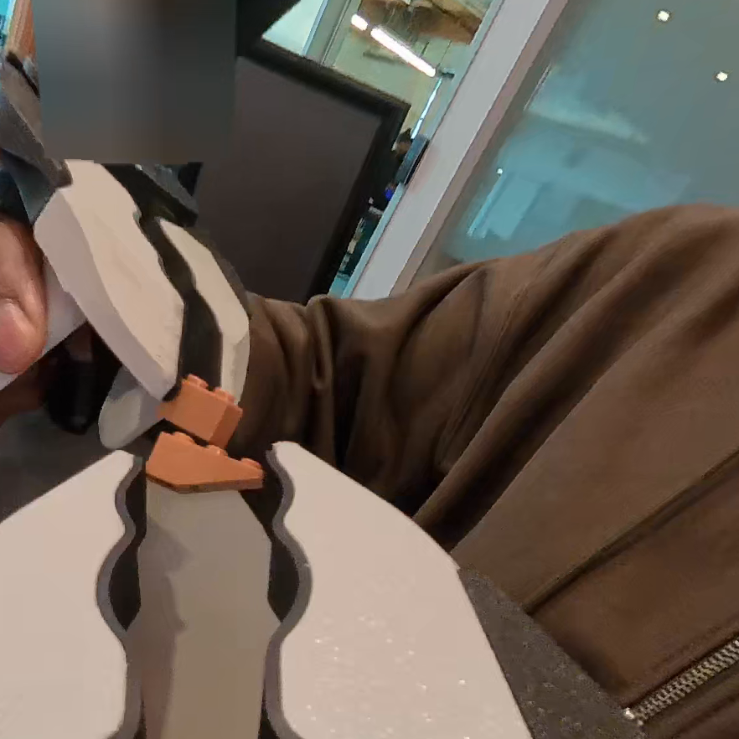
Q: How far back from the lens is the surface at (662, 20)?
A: 231.7 centimeters.
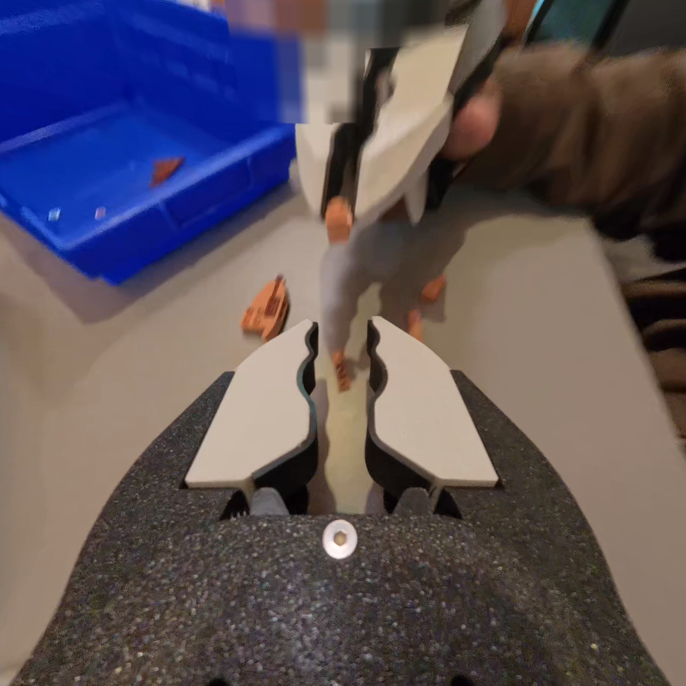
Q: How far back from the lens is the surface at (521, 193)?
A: 27.9 centimeters.
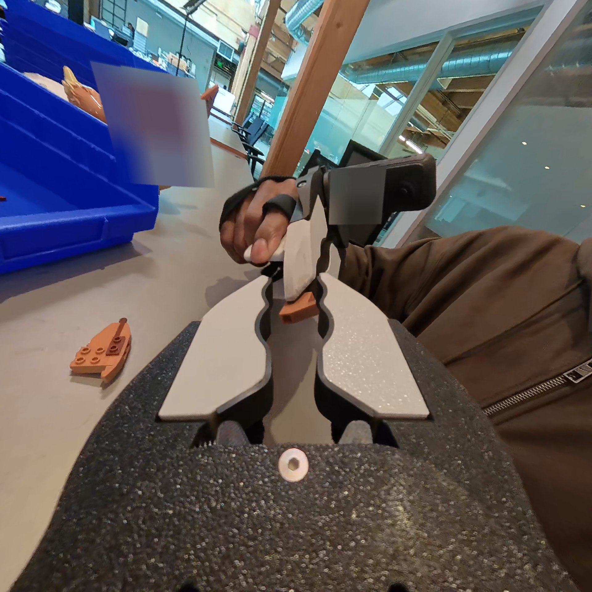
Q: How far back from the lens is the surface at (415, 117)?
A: 409.1 centimeters.
